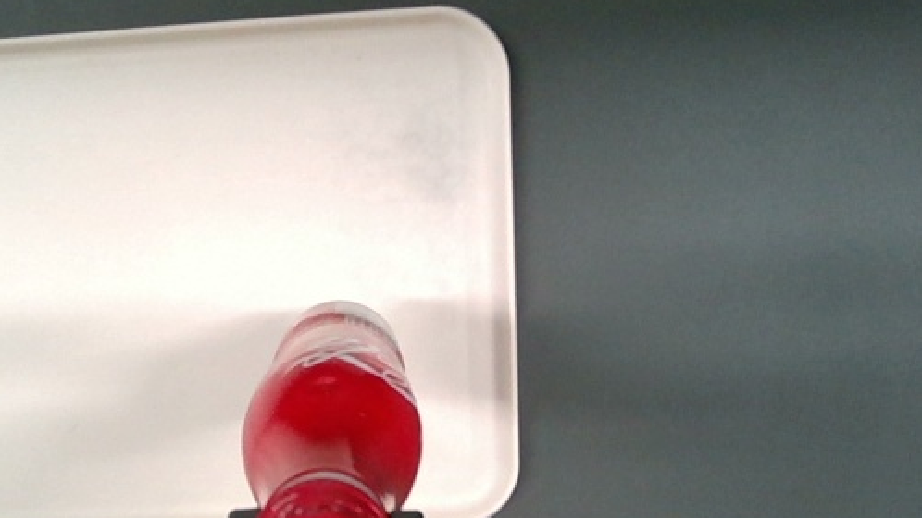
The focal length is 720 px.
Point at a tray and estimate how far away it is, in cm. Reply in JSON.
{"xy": [60, 241], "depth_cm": 36.9}
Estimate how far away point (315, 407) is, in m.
0.181
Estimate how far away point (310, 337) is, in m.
0.224
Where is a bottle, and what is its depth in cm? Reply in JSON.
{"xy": [330, 426], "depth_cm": 17.8}
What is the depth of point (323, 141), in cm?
35.6
